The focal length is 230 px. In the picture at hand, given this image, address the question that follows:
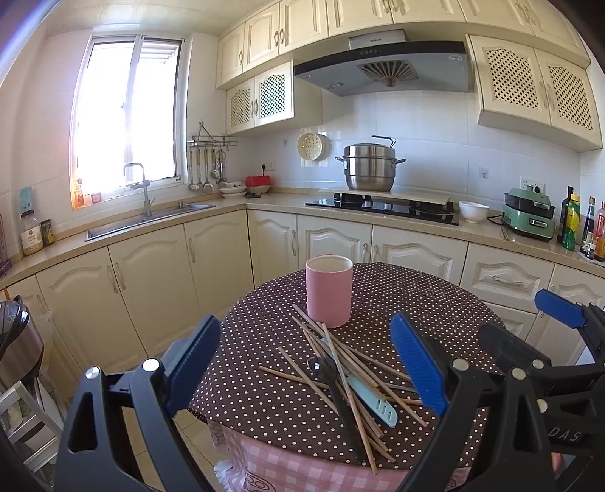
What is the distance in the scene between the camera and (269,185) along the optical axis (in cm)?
193.8

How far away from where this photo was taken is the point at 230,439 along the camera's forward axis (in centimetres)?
20.5

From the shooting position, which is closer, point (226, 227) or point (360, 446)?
point (360, 446)

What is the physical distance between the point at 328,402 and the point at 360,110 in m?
1.61

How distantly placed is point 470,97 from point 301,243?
1347mm

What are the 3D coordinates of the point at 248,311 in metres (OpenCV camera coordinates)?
(-0.112, 0.117, 0.448)

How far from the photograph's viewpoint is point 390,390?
9.66 inches

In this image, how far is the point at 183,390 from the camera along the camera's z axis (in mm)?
68

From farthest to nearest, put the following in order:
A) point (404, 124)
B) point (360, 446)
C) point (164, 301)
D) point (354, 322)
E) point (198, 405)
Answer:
point (404, 124)
point (164, 301)
point (354, 322)
point (198, 405)
point (360, 446)

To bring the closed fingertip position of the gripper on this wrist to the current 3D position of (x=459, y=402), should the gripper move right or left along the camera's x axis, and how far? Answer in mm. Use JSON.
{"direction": "right", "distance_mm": 49}

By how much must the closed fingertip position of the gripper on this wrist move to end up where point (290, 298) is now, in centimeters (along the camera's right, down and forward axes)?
(-2.9, 6.3, 36.5)

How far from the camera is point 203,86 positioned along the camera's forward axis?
141.1cm

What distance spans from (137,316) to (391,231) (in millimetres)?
1271

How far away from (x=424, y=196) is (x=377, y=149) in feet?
1.08

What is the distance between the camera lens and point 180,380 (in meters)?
0.07

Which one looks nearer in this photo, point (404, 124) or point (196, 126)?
point (404, 124)

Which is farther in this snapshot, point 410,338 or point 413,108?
point 413,108

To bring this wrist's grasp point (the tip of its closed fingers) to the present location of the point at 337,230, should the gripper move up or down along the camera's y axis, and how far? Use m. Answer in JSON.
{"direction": "up", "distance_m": 0.141}

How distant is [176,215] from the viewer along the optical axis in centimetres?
109.3

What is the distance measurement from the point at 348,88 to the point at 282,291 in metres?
1.38

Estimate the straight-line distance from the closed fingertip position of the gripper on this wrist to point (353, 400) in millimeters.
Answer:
183

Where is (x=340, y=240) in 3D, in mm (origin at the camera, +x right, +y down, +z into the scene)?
(168, -59, 1062)

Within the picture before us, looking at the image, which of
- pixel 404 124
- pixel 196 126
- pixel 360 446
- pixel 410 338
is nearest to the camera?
pixel 410 338

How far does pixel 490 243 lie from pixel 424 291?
433 millimetres

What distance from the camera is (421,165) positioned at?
3.968ft

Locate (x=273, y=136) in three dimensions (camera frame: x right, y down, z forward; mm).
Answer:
(-268, -1021, 1836)

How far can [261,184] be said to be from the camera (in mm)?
1882
